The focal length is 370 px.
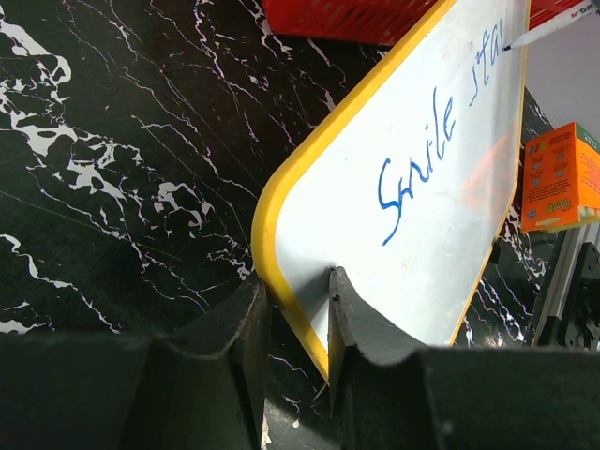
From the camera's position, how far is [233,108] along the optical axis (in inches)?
12.20

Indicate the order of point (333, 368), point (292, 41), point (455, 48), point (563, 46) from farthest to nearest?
point (563, 46) > point (292, 41) > point (455, 48) > point (333, 368)

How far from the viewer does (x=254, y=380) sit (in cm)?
9.6

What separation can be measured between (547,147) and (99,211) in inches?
21.96

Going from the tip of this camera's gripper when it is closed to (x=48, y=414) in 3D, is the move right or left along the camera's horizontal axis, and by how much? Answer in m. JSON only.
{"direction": "left", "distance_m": 0.020}

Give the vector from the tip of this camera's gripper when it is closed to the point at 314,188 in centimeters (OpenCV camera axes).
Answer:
(0.6, -3.3, -2.3)

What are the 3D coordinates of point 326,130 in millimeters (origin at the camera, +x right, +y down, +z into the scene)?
(9, -33, 125)

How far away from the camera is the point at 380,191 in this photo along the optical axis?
0.165m

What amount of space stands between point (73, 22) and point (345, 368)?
0.308 meters

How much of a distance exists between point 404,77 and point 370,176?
0.159 feet

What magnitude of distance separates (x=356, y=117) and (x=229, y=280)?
17.5 cm

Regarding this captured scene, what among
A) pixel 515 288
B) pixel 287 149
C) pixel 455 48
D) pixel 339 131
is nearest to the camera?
pixel 339 131

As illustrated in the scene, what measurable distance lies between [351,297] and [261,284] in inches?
1.19

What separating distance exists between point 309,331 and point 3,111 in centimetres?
23.6

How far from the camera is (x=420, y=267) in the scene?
0.745 feet

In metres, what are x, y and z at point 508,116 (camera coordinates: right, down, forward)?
(0.194, -0.105, 0.339)

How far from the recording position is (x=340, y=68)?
387 mm

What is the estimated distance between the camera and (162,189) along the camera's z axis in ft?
0.868

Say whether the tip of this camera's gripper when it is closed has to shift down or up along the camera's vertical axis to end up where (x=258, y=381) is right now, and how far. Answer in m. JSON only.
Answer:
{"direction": "down", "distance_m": 0.025}

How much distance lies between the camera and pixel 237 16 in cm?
33.4

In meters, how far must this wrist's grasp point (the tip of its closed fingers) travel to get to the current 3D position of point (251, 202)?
0.159

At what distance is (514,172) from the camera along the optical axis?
41.6 cm

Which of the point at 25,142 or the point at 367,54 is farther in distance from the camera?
the point at 367,54

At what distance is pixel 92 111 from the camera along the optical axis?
0.828ft

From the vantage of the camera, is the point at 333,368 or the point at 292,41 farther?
the point at 292,41

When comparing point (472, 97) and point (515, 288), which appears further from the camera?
point (515, 288)

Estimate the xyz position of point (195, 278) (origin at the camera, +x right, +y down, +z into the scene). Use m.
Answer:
(-0.076, 0.036, 0.262)
